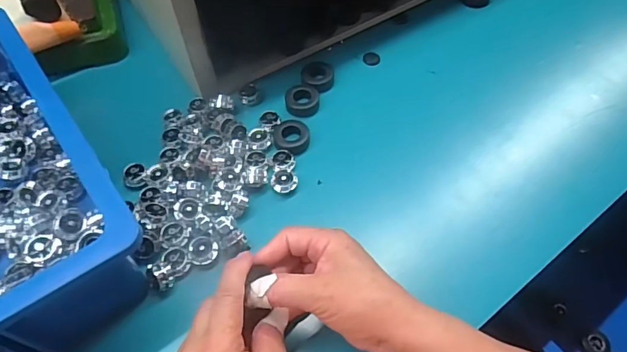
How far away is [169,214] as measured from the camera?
42.2 cm

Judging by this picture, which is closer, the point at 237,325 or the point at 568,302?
the point at 237,325

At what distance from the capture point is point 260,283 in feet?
1.070

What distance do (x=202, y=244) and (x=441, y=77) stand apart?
0.379 metres

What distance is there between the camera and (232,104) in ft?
1.653

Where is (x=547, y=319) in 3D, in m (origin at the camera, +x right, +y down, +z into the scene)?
(0.326, 0.200, 0.624)

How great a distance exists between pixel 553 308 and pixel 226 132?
51.4 cm

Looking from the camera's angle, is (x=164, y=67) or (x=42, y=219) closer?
(x=42, y=219)

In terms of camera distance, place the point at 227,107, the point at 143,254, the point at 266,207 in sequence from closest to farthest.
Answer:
the point at 143,254
the point at 266,207
the point at 227,107

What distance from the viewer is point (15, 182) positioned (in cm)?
44.1

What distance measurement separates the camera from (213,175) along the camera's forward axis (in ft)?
1.457

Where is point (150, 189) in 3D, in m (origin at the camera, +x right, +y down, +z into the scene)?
(-0.157, 0.013, 0.444)

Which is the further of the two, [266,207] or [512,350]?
[266,207]

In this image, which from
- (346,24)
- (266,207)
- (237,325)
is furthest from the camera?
(346,24)

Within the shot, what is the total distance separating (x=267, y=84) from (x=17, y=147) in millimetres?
264

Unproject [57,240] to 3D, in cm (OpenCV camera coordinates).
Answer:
(-20.7, 5.2, 37.6)

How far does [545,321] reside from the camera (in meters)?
0.620

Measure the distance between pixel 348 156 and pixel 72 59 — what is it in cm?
36.2

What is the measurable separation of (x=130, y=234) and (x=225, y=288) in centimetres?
7.2

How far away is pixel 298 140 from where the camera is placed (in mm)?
482

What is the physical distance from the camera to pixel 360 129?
62.5cm

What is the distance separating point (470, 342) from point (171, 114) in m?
0.369

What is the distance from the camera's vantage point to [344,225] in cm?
65.9
